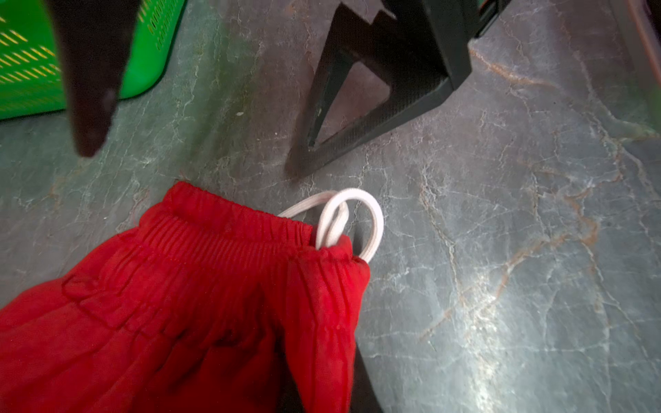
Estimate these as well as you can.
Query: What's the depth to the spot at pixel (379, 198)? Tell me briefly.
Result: It's roughly 0.144 m from the lens.
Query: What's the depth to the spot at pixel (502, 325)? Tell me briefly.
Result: It's roughly 0.111 m from the lens.
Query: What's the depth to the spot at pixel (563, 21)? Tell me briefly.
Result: It's roughly 0.176 m from the lens.
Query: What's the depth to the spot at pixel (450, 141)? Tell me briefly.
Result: It's roughly 0.152 m from the lens.
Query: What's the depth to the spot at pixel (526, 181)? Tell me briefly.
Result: It's roughly 0.135 m from the lens.
